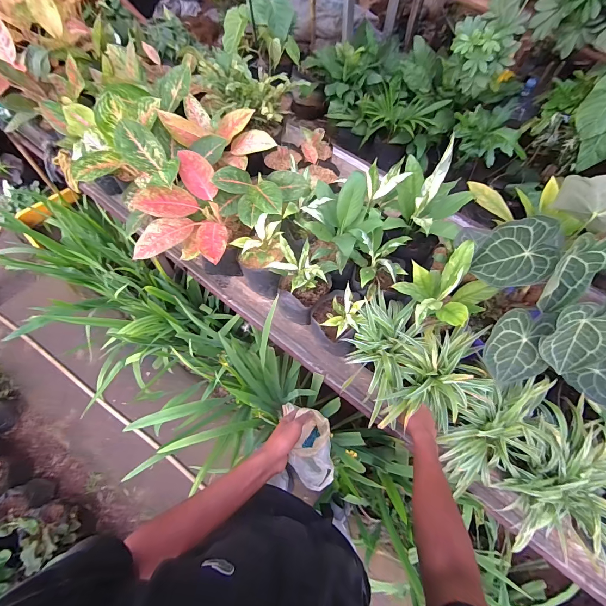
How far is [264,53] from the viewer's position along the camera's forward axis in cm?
117.1

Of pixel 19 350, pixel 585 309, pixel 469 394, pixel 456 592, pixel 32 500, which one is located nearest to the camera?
pixel 456 592

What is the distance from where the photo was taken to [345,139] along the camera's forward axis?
2.14 m

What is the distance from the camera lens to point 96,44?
1.22 m

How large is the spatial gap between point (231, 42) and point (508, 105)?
59.47 inches

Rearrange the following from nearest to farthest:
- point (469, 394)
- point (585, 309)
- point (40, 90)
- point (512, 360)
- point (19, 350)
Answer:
1. point (585, 309)
2. point (512, 360)
3. point (469, 394)
4. point (40, 90)
5. point (19, 350)

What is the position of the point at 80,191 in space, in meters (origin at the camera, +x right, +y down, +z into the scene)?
(-0.923, -0.464, 1.312)

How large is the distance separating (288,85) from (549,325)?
106.6cm

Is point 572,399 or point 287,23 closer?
point 572,399

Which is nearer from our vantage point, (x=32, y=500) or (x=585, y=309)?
(x=585, y=309)

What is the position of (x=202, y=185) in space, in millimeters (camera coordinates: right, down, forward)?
(-282, -331, 887)

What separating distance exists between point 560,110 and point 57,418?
287.3 centimetres

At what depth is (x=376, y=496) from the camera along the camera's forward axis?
0.94 metres

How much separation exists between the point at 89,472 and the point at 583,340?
1.86 meters

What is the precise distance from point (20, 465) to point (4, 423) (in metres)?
0.22

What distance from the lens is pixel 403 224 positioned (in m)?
0.85

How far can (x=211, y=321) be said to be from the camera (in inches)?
52.16

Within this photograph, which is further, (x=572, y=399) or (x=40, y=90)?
(x=40, y=90)

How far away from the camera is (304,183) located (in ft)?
2.89

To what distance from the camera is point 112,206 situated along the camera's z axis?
1.28m

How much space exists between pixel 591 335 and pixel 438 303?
28.3cm

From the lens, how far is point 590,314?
58.5 cm

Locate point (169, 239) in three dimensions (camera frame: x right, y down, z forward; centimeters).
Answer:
(-34.9, -16.8, 82.9)
